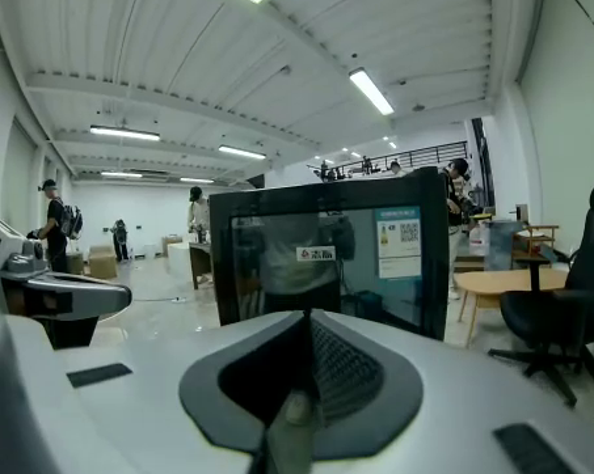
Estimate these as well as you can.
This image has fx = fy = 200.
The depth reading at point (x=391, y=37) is 1.33 m.
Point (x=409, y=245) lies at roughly 0.27 m from the camera.
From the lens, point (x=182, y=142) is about 3.80 m away.
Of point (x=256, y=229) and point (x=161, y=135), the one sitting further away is point (x=161, y=135).
